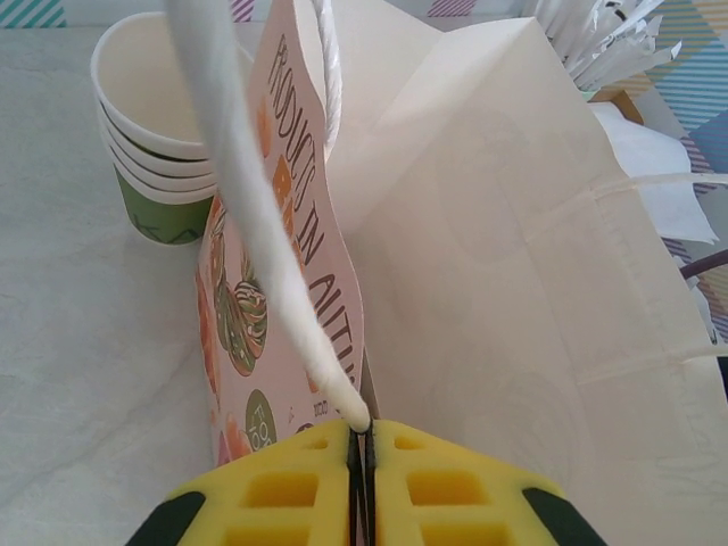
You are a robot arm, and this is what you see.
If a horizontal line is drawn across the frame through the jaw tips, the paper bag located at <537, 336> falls above it.
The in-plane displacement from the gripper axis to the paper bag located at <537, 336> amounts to 86 millimetres to the right and 48 millimetres down.
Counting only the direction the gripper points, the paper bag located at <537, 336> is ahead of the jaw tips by 111 millimetres.
